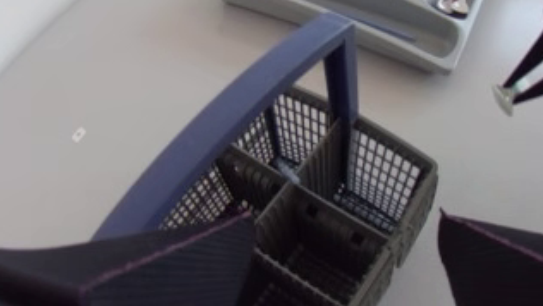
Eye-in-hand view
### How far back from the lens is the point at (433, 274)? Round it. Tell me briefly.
It's roughly 31 centimeters from the lens.

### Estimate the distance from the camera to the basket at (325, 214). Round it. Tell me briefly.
Maybe 25 centimeters.

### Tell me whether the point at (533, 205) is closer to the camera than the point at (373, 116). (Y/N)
Y.

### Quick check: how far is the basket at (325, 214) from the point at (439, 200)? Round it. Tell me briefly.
15 centimeters or so.

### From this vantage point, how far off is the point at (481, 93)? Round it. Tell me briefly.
The camera is 40 centimeters from the point at (481, 93).

